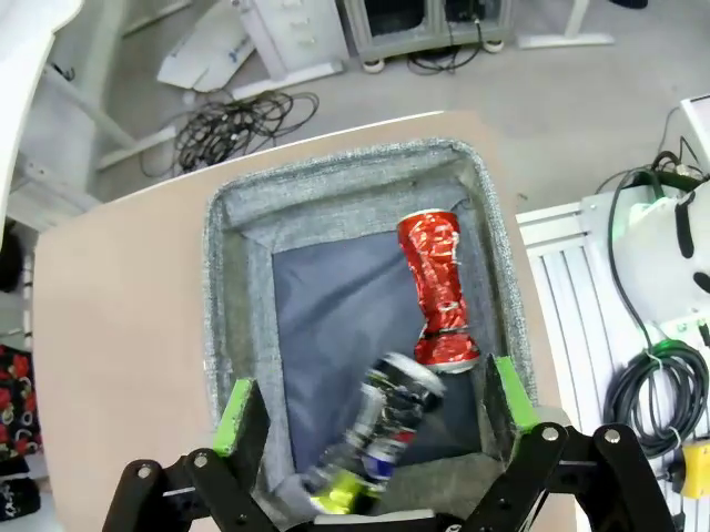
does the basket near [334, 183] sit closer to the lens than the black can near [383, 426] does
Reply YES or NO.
NO
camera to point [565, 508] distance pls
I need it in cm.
It's 27.9 cm away.
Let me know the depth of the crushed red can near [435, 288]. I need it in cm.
I'd estimate 29.7 cm.
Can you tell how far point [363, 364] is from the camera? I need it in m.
I'd estimate 0.336 m.
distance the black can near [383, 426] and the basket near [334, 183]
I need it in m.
They're about 0.193 m apart.
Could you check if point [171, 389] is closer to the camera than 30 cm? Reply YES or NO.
NO
